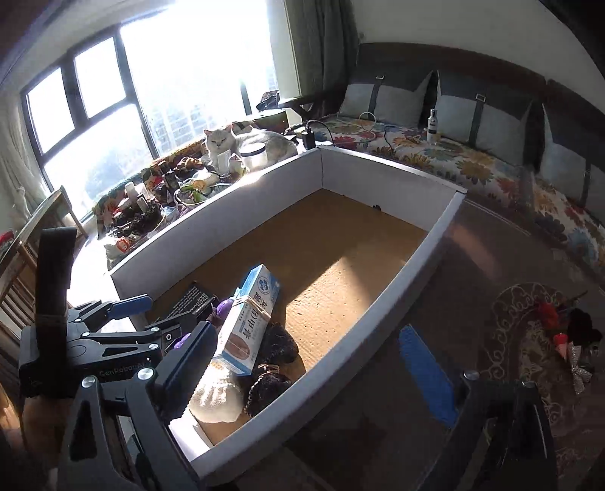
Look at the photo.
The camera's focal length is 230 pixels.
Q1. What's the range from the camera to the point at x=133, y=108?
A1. About 1710 mm

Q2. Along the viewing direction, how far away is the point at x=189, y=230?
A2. About 336 mm

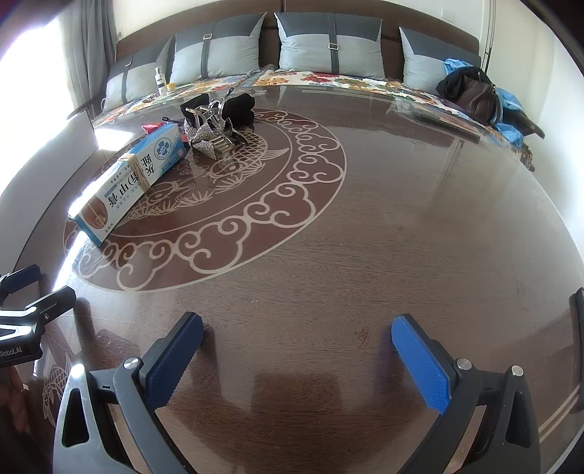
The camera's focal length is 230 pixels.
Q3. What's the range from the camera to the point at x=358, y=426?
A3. About 81 mm

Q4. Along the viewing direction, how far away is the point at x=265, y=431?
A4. About 80 mm

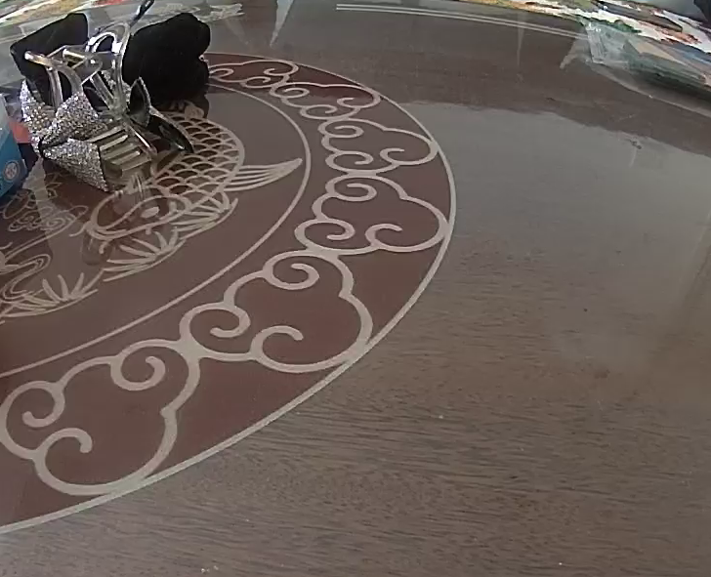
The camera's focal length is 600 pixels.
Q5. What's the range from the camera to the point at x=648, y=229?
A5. About 220 mm

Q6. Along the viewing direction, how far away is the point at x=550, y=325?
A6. About 172 mm

